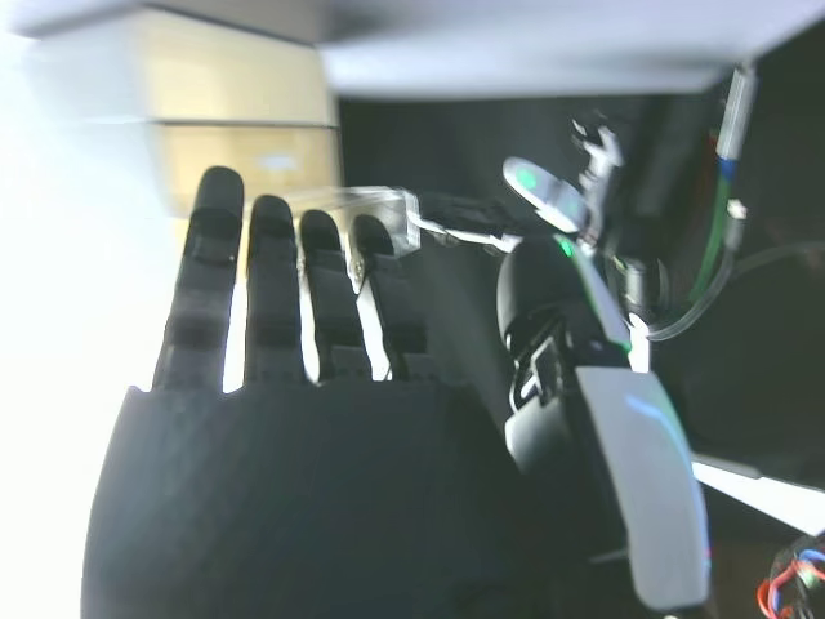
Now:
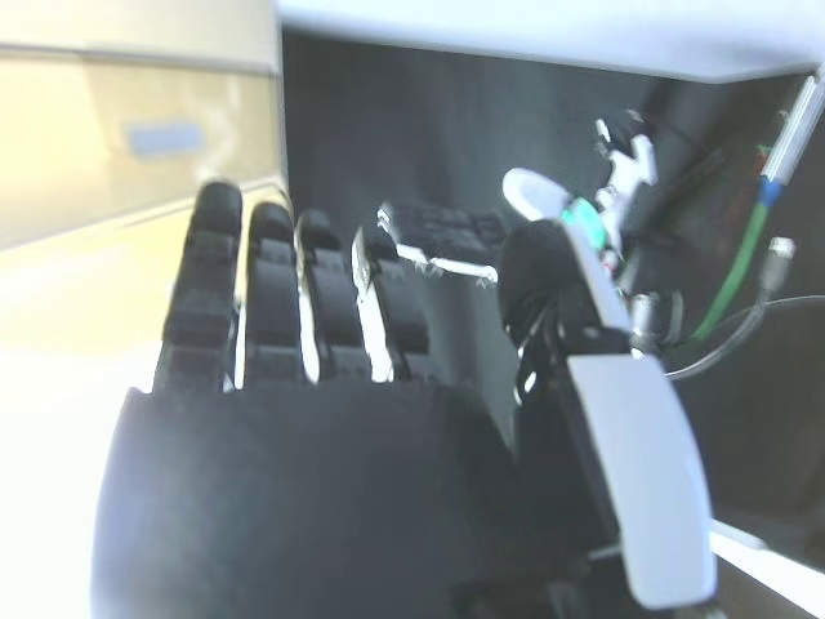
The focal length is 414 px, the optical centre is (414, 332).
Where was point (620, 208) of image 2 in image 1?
[599, 188]
